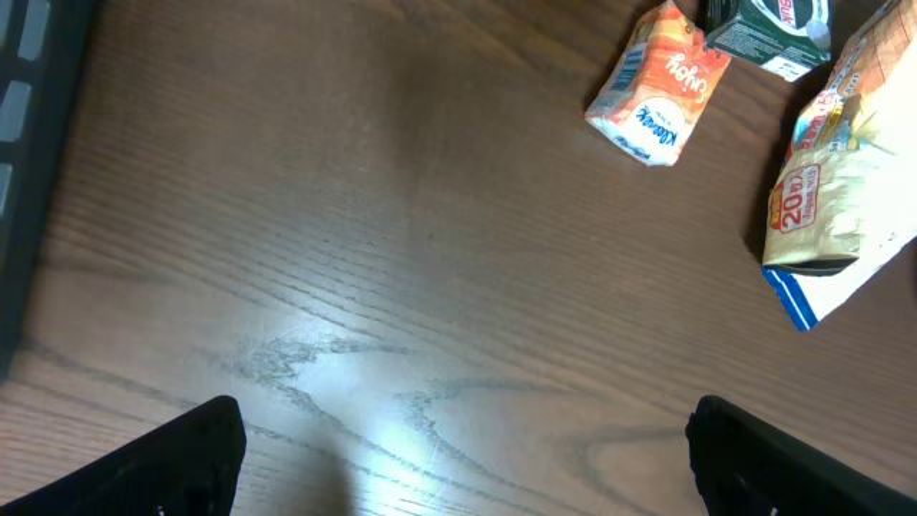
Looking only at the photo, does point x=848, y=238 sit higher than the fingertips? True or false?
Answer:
True.
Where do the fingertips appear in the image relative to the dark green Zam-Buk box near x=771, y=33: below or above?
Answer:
Below.
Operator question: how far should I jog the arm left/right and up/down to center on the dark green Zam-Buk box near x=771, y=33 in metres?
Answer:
right 0.160, up 0.072
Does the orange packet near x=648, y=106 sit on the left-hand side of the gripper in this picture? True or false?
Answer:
False.
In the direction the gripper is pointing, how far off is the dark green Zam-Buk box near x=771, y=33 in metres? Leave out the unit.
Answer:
0.195
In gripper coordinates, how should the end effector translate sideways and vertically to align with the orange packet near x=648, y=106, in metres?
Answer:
right 0.098, up 0.037
